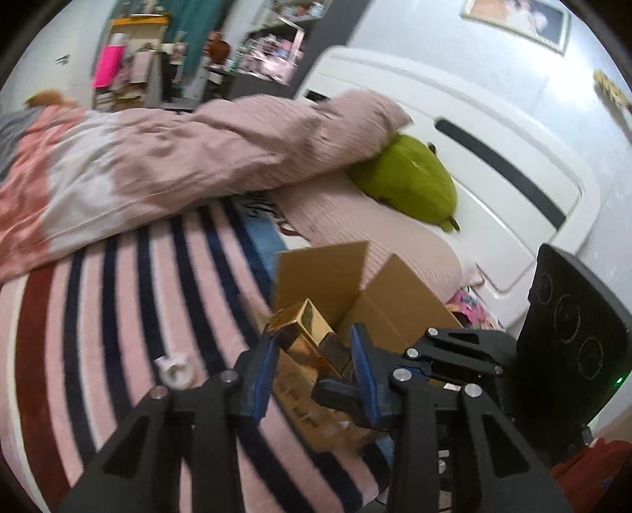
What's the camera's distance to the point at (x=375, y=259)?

17.5in

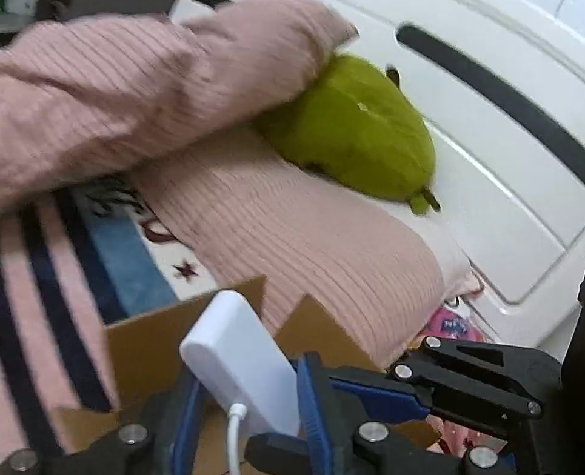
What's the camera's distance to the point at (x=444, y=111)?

25.8in

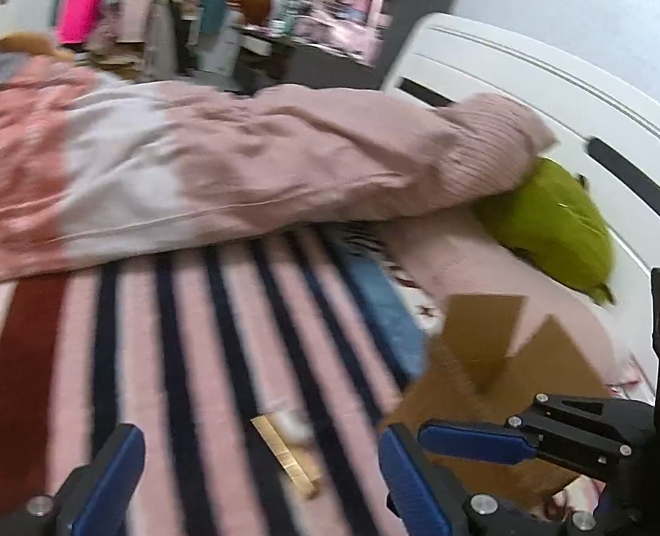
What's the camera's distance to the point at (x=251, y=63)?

77.8in

